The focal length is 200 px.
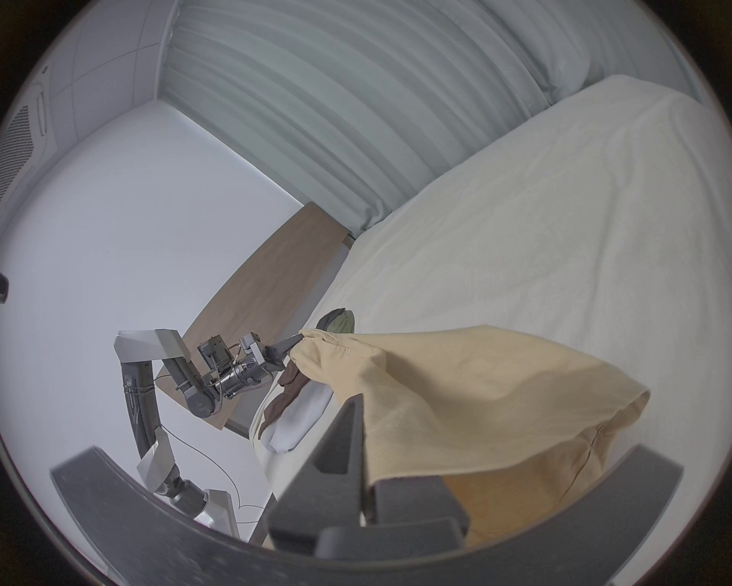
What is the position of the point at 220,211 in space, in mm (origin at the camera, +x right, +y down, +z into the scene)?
(-947, -534, 1050)

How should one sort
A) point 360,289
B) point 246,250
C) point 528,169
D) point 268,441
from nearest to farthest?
point 528,169
point 268,441
point 360,289
point 246,250

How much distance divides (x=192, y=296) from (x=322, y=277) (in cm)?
78.6

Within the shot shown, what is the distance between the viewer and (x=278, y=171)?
1222 millimetres

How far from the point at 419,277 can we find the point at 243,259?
41.91 inches

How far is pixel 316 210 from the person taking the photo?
1.396 metres

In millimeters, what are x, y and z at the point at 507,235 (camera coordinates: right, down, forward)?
(277, -113, 326)

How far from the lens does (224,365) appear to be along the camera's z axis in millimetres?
361

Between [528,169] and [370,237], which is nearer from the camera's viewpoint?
[528,169]

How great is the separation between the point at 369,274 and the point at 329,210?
0.830 metres

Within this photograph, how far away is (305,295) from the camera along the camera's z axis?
116.6 cm

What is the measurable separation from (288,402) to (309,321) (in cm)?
52.7

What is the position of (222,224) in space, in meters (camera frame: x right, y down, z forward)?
(-0.905, -0.432, 1.043)

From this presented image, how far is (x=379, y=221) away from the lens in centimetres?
134.6

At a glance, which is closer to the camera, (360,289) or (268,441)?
(268,441)

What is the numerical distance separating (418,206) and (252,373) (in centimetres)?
94.2

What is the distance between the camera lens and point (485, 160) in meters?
0.635

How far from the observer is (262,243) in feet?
3.605

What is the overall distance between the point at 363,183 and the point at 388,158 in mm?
264

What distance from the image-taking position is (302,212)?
133.1 cm

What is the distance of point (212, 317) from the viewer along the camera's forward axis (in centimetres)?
82.6

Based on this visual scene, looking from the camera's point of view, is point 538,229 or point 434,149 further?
point 434,149

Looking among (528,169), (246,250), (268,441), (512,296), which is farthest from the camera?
(246,250)
